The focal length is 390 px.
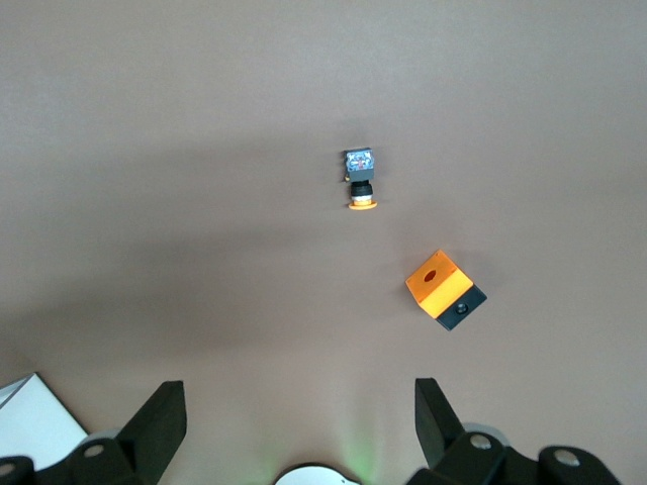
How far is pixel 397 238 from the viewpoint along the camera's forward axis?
1.855 feet

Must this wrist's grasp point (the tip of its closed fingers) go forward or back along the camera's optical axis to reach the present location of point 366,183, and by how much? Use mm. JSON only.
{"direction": "forward", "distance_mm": 358}

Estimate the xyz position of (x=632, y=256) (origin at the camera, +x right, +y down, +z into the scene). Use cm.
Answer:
(47.3, 1.9, 59.8)

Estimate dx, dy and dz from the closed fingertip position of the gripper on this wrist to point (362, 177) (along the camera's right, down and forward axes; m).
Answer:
(0.058, -0.147, 0.347)

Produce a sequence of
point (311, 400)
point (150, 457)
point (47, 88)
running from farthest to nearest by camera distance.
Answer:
point (311, 400), point (47, 88), point (150, 457)

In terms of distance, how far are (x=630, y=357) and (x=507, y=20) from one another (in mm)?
586

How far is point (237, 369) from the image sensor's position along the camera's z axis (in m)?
0.624

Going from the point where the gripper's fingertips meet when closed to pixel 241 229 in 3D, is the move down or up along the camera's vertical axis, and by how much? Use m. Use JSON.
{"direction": "up", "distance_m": 0.080}

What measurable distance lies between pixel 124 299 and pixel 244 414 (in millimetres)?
273

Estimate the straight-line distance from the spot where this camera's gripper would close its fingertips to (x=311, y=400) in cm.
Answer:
53.0

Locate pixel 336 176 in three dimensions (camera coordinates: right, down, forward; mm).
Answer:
(14, -92, 530)

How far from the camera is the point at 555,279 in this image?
0.604m

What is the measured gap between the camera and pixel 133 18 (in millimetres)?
452

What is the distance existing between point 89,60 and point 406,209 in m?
0.442

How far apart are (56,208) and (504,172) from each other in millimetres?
614

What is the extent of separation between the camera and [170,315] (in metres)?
0.585

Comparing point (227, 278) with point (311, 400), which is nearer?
point (227, 278)

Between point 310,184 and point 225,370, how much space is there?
32.8 cm

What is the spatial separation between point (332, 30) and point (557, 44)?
0.938ft

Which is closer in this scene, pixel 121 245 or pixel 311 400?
pixel 121 245

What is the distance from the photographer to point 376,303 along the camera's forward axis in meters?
0.599

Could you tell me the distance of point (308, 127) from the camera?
50.6cm

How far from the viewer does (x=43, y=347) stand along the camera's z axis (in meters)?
0.588

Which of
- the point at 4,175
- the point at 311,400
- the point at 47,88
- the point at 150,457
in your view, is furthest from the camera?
the point at 311,400

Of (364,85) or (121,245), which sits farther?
(121,245)

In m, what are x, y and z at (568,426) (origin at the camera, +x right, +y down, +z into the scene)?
(0.445, 0.335, 0.710)

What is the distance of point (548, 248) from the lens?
1.918 ft
